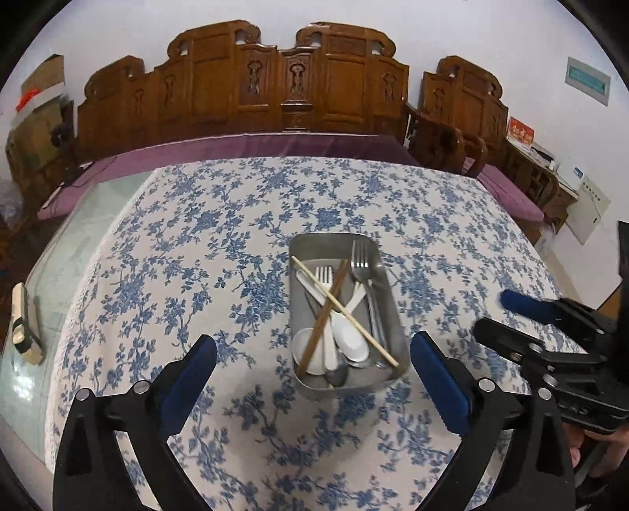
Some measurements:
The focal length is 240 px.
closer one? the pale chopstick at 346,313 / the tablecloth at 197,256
the pale chopstick

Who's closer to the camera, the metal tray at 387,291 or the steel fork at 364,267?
the metal tray

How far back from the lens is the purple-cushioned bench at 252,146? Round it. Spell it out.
ninety-four centimetres

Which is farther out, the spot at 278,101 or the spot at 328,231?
the spot at 278,101

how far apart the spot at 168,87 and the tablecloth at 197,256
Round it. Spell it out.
one hundred twenty-four centimetres

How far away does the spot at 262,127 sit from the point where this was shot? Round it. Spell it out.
one hundred eight centimetres

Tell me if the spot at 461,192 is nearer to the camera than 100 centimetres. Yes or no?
yes

